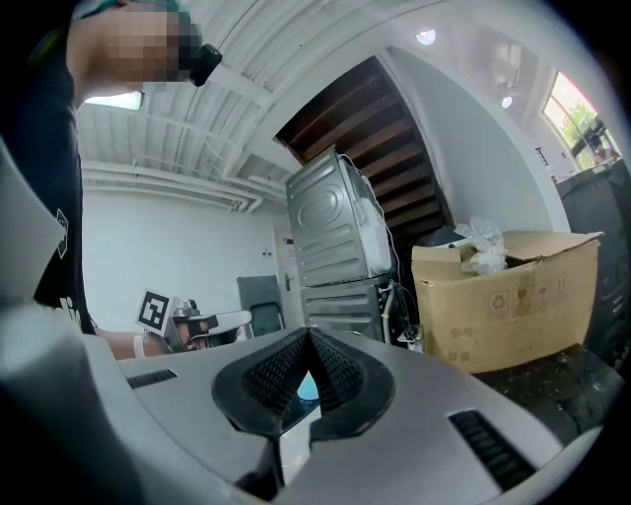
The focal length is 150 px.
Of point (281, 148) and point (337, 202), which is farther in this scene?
point (281, 148)

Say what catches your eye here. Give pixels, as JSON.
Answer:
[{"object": "blue bottle", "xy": [306, 389]}]

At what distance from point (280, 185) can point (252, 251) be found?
1.098 metres

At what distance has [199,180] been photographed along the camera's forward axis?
147.4 centimetres

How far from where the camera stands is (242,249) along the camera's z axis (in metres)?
2.165

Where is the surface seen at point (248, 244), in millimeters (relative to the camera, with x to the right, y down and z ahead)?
(-1053, -130, 2268)

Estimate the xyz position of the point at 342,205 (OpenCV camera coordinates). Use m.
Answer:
(0.152, -0.255, 0.785)

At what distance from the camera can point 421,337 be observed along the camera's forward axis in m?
0.280

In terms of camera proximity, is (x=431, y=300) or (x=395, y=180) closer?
(x=431, y=300)

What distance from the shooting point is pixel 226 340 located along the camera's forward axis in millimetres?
223

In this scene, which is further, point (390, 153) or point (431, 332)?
point (390, 153)

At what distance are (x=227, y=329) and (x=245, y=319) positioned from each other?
0.035 m

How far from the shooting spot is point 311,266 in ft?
2.981

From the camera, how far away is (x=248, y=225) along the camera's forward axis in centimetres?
235.7

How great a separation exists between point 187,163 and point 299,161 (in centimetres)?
151.0

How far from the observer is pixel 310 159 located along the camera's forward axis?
153.2 centimetres

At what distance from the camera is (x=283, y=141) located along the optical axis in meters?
1.415

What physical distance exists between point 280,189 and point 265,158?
58.6 cm
